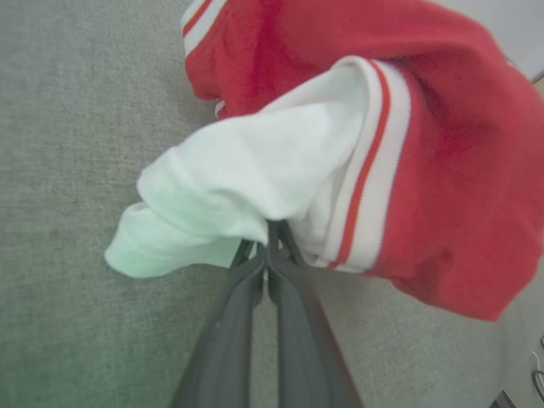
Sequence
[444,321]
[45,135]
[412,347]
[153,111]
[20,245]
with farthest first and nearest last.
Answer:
[444,321]
[412,347]
[153,111]
[45,135]
[20,245]

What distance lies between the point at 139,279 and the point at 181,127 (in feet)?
0.263

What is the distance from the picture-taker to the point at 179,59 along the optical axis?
17.2 cm

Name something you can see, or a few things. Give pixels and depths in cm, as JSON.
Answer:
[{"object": "garment", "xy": [465, 170], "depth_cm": 8.8}]

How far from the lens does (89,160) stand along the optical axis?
0.107 metres

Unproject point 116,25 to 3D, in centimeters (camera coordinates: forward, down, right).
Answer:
(15.8, -10.4, -9.1)

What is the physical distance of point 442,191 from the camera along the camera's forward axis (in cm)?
9.1

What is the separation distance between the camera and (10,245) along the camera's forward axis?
0.081 meters

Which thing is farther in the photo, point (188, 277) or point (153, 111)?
point (153, 111)

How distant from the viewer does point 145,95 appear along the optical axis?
5.50 inches

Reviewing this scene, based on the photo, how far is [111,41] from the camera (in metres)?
0.148

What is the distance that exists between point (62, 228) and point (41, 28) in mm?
108

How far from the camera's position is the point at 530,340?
27.6cm

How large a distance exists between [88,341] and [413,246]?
11.1cm

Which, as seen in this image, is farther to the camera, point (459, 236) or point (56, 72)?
point (56, 72)

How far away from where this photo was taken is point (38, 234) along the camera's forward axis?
87 millimetres

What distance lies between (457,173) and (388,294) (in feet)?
0.361

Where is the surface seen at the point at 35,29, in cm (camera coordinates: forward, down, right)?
(12.4, -8.4, -11.2)
